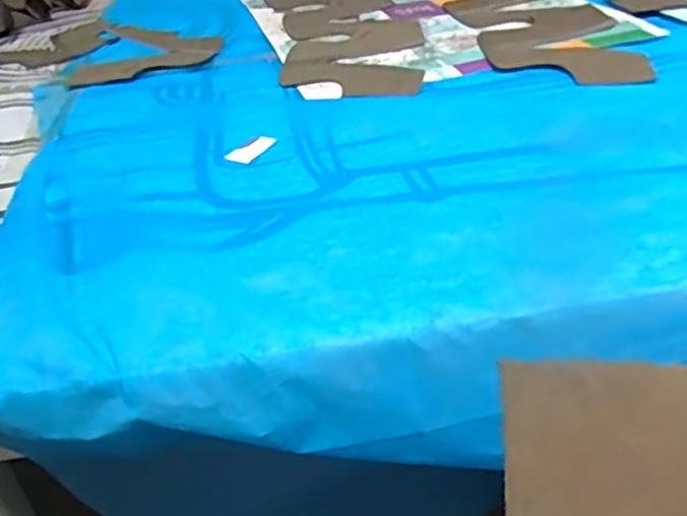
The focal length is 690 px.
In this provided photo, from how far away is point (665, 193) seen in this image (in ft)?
1.54

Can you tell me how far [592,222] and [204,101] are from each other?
16.41 inches

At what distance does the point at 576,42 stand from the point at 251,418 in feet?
1.89

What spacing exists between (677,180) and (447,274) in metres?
0.20

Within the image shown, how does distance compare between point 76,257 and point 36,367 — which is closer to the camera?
point 36,367

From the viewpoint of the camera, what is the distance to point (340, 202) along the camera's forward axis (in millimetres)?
497

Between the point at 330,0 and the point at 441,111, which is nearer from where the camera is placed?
the point at 441,111

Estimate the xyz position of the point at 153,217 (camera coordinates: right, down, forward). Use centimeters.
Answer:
(-13.4, -2.8, 49.1)

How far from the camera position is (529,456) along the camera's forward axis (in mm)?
167

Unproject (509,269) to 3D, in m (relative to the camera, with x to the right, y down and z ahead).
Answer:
(0.098, 0.007, 0.408)

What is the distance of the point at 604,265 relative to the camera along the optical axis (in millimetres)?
407

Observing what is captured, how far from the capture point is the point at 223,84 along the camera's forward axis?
73.9 centimetres

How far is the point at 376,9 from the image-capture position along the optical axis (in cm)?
93.3

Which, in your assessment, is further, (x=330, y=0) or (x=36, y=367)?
(x=330, y=0)

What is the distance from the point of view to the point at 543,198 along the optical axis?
0.48 meters

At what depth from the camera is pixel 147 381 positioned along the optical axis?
1.157 feet

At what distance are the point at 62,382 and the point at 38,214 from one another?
0.598ft

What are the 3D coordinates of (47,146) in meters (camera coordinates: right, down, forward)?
(-0.266, -0.100, 0.620)

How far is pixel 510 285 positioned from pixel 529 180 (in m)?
0.14

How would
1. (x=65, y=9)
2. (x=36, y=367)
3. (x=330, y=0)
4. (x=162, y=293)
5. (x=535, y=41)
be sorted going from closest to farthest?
(x=36, y=367)
(x=162, y=293)
(x=535, y=41)
(x=330, y=0)
(x=65, y=9)

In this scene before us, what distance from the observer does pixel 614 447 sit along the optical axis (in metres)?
0.17

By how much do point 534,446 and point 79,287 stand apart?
32.9 centimetres

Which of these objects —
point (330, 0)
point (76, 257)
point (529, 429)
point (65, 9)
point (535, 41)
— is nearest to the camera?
point (529, 429)
